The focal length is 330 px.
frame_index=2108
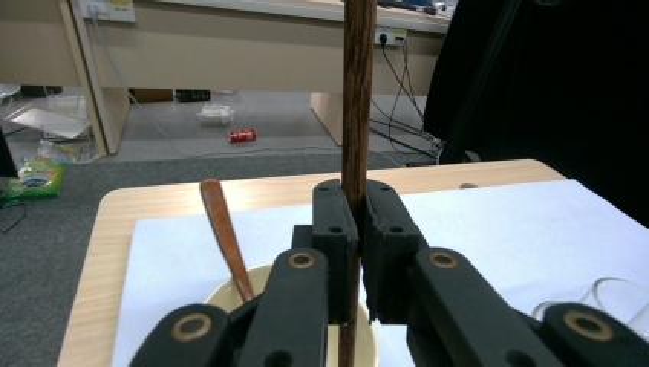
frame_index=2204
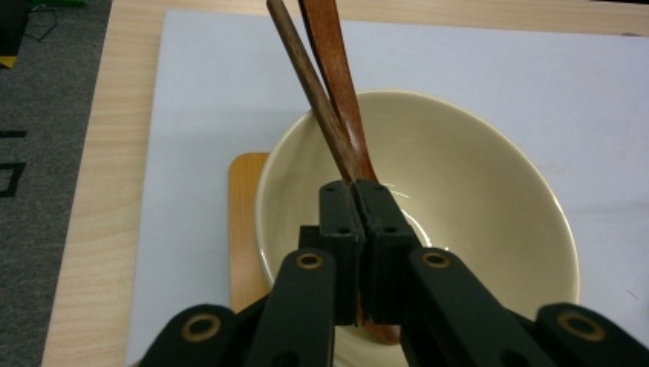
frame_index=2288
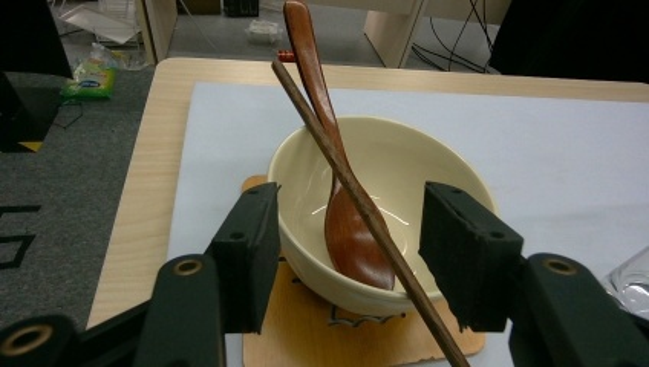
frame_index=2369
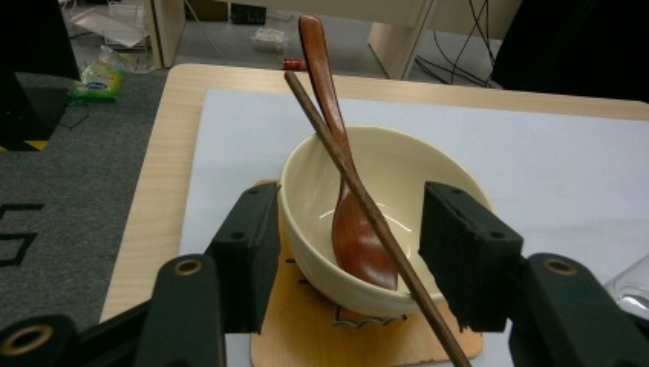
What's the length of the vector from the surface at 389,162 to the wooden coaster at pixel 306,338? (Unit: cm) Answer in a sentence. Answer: The distance is about 12.4 centimetres.
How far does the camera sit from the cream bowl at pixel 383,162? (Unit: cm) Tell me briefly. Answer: Approximately 23.2 centimetres.
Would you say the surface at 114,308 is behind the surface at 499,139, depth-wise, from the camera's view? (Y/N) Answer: N
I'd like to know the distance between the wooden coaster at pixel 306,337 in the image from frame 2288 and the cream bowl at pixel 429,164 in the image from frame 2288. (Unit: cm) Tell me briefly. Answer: Straight line: 12.7 centimetres.
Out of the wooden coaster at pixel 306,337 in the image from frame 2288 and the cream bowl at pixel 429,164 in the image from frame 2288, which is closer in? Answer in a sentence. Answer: The wooden coaster is in front.
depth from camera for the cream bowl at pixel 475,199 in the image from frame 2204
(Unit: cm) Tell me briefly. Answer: Close to 16.3 centimetres.
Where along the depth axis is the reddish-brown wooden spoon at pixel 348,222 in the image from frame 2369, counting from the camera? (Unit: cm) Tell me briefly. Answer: Looks like 19.6 centimetres.
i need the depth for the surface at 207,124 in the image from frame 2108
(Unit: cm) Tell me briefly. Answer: About 194.3 centimetres from the camera.
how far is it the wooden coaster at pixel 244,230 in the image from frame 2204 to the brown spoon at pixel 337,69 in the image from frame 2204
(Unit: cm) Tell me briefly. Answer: Straight line: 9.4 centimetres.
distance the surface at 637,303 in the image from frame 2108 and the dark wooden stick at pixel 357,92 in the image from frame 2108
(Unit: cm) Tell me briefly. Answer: Just about 40.0 centimetres.
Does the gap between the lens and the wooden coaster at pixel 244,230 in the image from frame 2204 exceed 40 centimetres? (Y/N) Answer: N
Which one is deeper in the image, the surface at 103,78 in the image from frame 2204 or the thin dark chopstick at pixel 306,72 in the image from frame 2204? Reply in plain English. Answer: Looks like the surface at 103,78 in the image from frame 2204.
